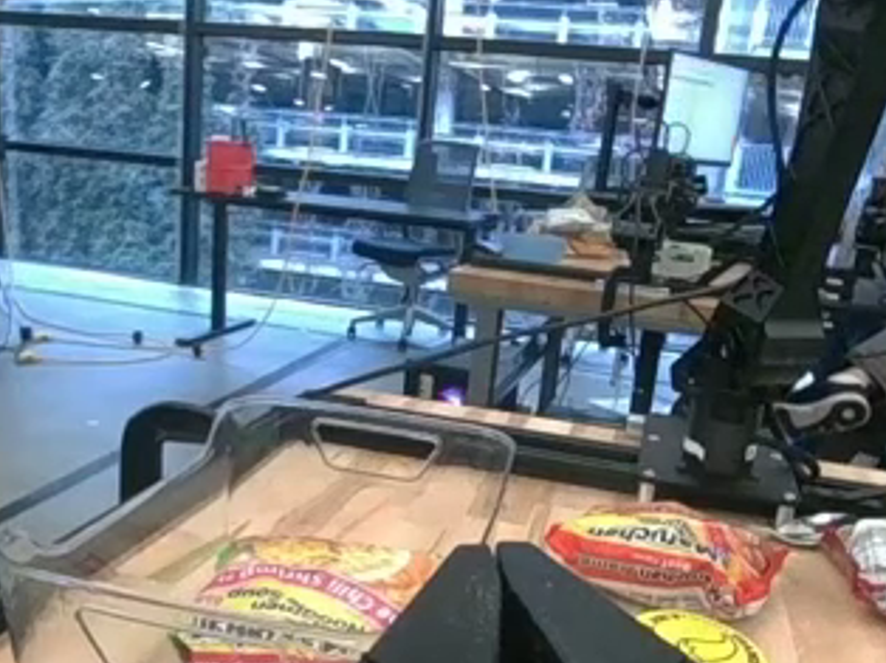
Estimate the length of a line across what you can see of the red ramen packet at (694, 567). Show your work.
Real span ≈ 12.9 cm
Opposite edges: (563, 522), (768, 593)
Span in the image = sqrt((768 - 563)^2 + (593 - 522)^2) = 217 px
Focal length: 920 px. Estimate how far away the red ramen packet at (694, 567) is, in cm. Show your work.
Distance from the camera = focal length * real span / span in the image = 920 * 12.9 / 217 = 54.7 cm
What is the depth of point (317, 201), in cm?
451.1
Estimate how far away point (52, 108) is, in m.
5.068
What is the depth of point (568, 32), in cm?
438.3
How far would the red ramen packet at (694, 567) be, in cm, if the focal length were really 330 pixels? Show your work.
Distance from the camera = focal length * real span / span in the image = 330 * 12.9 / 217 = 19.6 cm
